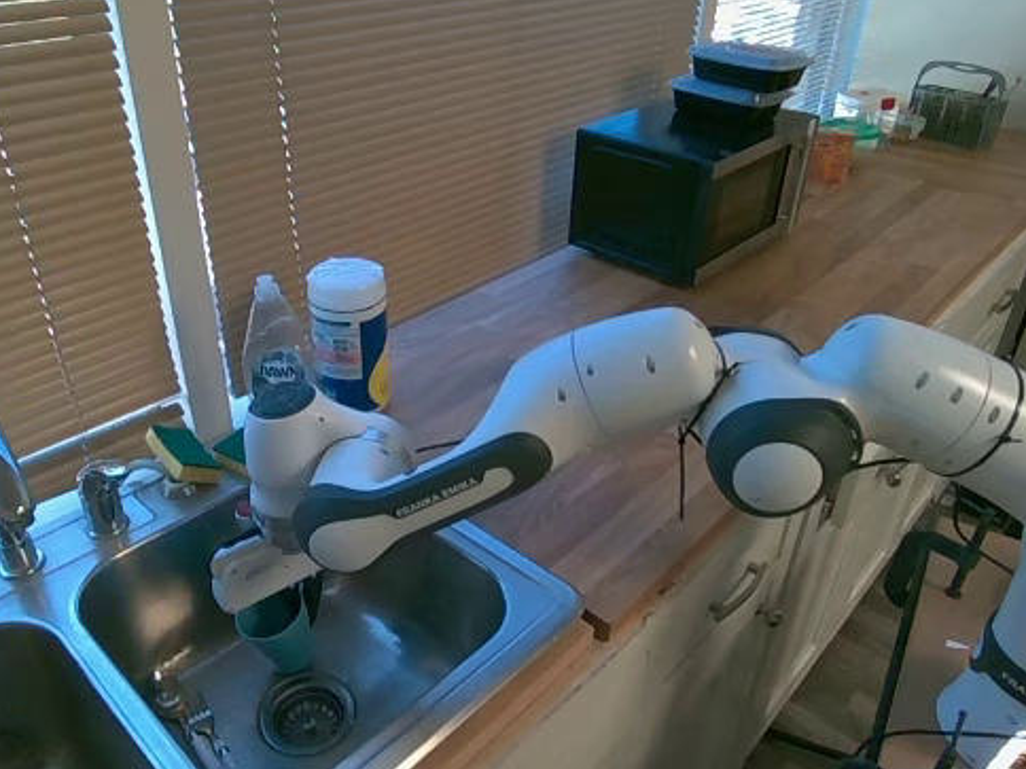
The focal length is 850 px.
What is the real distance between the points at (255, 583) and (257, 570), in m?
0.016
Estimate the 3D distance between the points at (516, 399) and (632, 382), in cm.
10.3
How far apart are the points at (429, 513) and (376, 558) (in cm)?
7.3
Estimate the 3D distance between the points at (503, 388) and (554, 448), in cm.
7.2
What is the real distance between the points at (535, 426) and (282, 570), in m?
0.382
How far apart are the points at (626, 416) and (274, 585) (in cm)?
46.2
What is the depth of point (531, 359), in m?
0.786
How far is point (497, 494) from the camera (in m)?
0.766
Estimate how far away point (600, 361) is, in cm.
74.6
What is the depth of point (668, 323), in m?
0.737
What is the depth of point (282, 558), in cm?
96.5
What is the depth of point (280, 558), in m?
0.963
